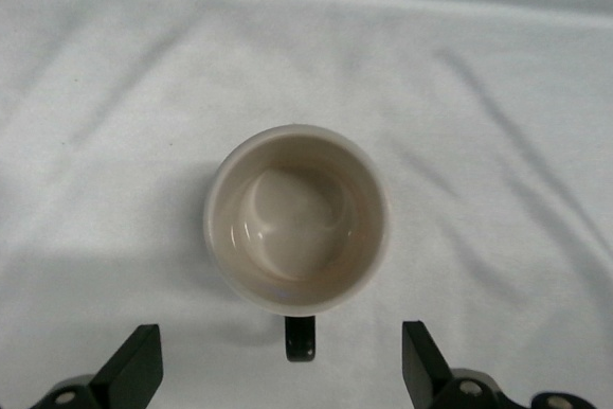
Question: How far should you strafe to line up with the cloth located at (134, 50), in m? Reply in plain English.
Answer: The side offset from the fingertips to the cloth works out to 0.113 metres left.

Question: How deep is the cup relative to the fingertips, in the gripper's pointing direction, in m? Reply in plain English.
Answer: The gripper's remaining advance to be level with the cup is 0.115 metres.

Question: In gripper terms, how much left/right and up/down until the tool tip points at the cup, in m? Reply in plain English.
Answer: The alignment correction needed for the cup in the end effector's frame is 0.003 metres right and 0.019 metres up.

Question: How much further along its pointing direction must the tool tip go to reach the level of the cloth, in m? Reply in plain English.
Answer: In the gripper's forward direction, the gap from the tips to the cloth measures 0.145 metres.

